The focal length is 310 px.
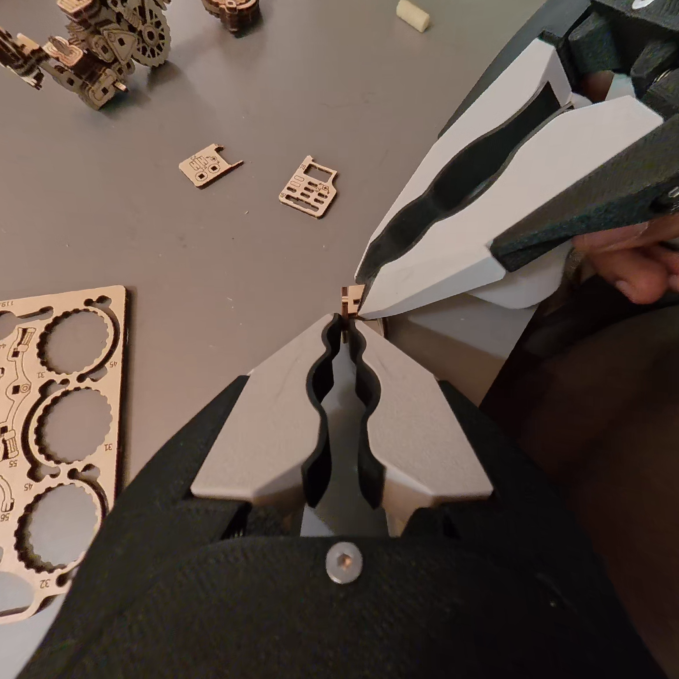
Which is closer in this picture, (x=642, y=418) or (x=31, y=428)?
(x=642, y=418)

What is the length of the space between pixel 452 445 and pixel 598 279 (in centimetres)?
16.1

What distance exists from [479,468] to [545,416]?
0.101 metres

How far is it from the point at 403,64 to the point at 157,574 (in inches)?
11.80

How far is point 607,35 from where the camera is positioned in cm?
8.7

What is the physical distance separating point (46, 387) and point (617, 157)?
0.229 meters

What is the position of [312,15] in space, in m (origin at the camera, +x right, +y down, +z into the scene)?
(-0.020, -0.242, 0.244)

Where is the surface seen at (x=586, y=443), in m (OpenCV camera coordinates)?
(0.102, 0.043, 0.124)

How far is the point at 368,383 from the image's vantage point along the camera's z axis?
102mm

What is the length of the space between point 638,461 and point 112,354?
228mm

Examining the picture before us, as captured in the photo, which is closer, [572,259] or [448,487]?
[448,487]

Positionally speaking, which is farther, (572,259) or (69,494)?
(572,259)

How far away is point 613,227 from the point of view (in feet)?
0.239

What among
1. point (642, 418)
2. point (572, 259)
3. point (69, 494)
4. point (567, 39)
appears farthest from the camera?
point (572, 259)

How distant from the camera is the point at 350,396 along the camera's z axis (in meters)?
0.151

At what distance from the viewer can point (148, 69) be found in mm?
226

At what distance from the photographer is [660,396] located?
0.118m

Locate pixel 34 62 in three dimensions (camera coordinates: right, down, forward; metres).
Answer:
(-0.163, -0.147, 0.178)

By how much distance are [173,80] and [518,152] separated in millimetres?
243

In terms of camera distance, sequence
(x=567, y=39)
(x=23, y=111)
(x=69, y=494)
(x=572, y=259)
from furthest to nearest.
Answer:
(x=23, y=111), (x=572, y=259), (x=69, y=494), (x=567, y=39)

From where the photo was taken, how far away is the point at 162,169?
19.8 centimetres

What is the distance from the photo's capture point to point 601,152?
0.073 m

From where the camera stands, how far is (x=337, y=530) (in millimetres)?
132
